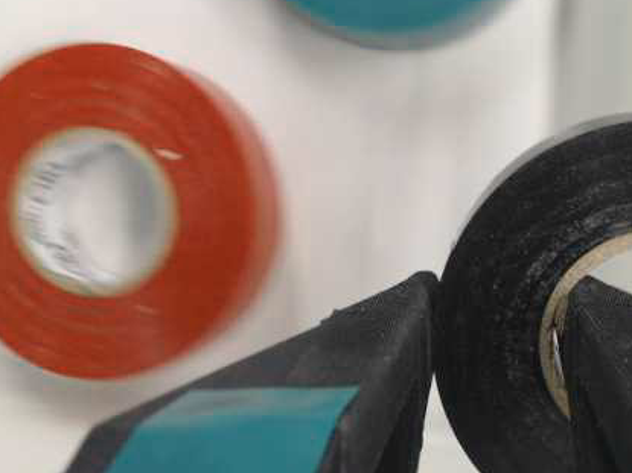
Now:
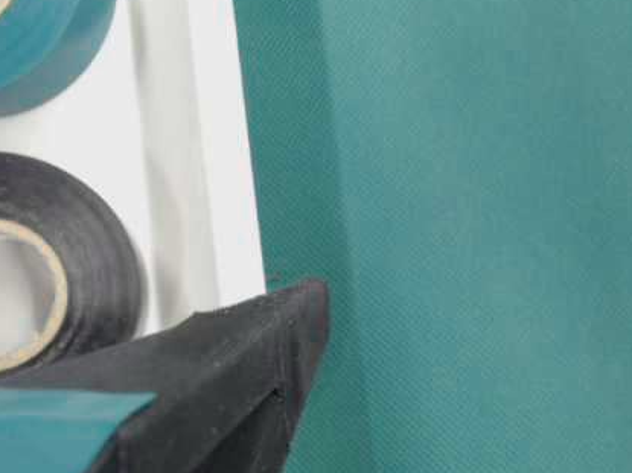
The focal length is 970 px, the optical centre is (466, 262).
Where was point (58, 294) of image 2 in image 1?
hidden
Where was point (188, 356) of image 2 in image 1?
on the gripper
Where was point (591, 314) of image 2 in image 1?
out of view
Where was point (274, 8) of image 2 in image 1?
out of view
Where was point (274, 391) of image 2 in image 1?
on the gripper
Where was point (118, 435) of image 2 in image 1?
on the gripper
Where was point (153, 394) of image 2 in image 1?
on the gripper
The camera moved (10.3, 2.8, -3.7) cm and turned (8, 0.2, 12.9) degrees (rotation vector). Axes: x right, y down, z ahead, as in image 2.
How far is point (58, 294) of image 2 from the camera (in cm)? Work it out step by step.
Same point in image 1: hidden, so can't triangulate
Depth ~ 23.4 cm
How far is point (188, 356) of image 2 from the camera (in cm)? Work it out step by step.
Same point in image 1: it moves with the camera, so can't triangulate
Depth ~ 12.0 cm
